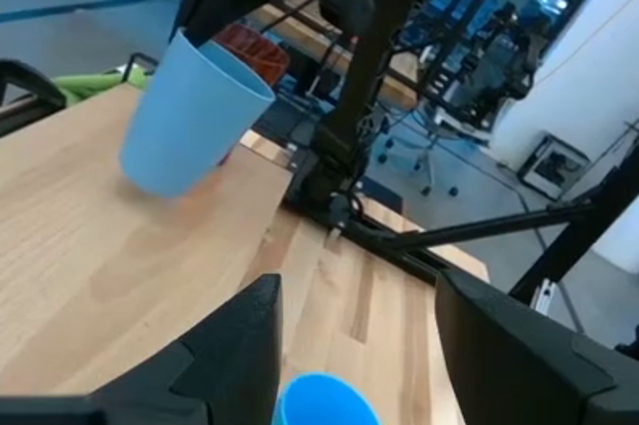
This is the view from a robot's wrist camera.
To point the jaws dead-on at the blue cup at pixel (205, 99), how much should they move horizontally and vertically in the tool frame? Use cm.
7.7 cm to the left and 0.5 cm up to line up with the blue cup at pixel (205, 99).
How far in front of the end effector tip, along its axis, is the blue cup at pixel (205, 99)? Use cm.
The blue cup at pixel (205, 99): 23.6 cm.
